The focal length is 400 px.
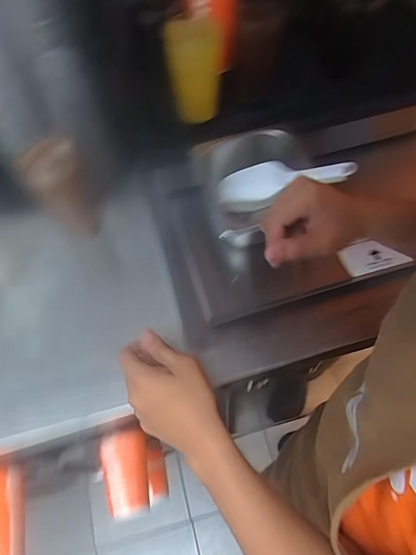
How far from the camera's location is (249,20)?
583 mm

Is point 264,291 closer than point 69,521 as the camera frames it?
Yes

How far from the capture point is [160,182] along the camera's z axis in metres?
0.658

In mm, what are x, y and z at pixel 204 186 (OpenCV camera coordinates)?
(-6, -151, 667)

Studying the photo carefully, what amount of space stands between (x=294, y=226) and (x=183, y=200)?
12.56 inches

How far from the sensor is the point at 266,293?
0.593 metres

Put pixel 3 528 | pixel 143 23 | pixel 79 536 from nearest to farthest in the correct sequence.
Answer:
pixel 143 23 → pixel 3 528 → pixel 79 536

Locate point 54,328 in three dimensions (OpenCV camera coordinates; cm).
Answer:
(-24.4, 8.2, 64.4)

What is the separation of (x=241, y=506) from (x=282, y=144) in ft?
1.635

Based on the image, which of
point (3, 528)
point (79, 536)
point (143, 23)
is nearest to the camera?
point (143, 23)

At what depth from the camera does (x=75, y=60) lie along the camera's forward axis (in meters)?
0.610

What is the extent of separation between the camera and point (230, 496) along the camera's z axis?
1.208 feet

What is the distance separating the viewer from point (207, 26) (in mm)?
587

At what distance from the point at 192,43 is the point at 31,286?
1.433 feet

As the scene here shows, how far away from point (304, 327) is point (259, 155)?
27.1 cm

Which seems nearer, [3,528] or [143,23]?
[143,23]

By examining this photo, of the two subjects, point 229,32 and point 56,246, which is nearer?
point 229,32

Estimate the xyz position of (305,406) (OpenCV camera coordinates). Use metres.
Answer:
(0.317, 0.418, 1.309)

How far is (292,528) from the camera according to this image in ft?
1.139

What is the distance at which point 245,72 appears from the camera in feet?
2.047

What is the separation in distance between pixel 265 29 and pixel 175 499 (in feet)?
4.137

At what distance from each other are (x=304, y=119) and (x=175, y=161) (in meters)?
0.227

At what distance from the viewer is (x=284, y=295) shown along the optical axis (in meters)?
0.593
